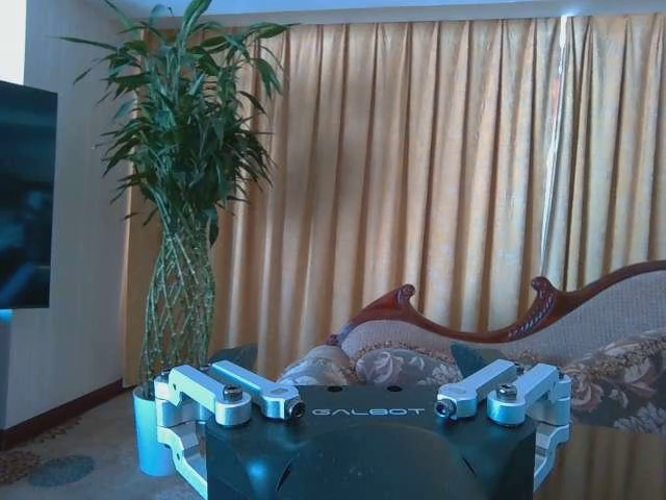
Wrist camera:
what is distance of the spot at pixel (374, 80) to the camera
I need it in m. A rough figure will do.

2.37m.

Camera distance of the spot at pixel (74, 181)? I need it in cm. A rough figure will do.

221cm.

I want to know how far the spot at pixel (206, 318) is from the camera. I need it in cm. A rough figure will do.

189cm.

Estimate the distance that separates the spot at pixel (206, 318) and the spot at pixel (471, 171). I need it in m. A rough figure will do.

1.60m.

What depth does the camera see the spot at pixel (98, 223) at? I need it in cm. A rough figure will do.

239cm.

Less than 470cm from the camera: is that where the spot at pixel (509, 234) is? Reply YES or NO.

YES.

